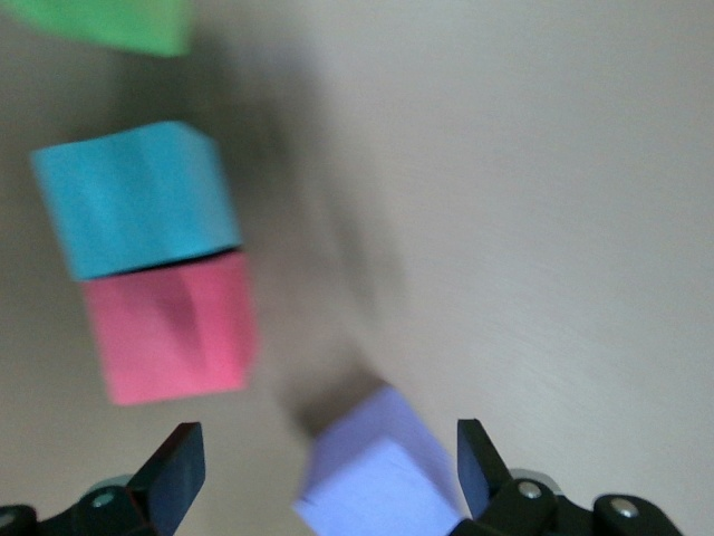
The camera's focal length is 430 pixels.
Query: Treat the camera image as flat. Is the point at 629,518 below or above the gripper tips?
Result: The point at 629,518 appears below the gripper tips in the camera image.
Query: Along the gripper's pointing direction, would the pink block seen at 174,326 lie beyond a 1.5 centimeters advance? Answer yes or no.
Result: yes
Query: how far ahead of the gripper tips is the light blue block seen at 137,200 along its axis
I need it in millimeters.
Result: 35 millimeters or so.
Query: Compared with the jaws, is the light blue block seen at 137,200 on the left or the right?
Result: Going by the photo, left.
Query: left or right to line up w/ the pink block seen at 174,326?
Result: Going by the photo, left.
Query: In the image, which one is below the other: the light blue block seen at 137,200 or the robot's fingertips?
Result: In the image, the robot's fingertips are below the light blue block seen at 137,200.
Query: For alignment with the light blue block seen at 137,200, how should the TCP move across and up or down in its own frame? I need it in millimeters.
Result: The gripper should go 86 millimeters to the left and 87 millimeters up.
